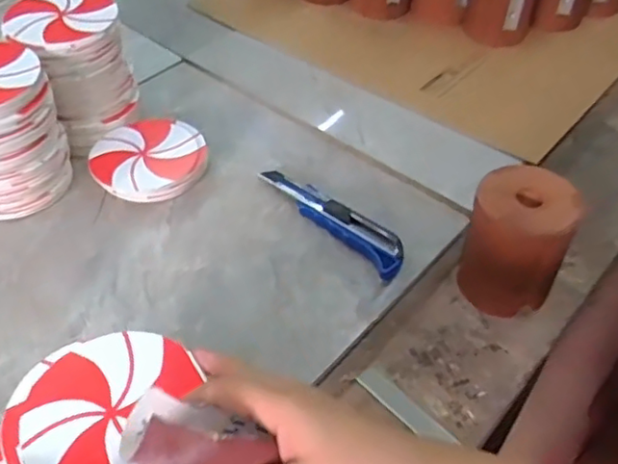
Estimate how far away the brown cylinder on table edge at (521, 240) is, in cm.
51.1
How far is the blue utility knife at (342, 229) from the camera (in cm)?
56.8
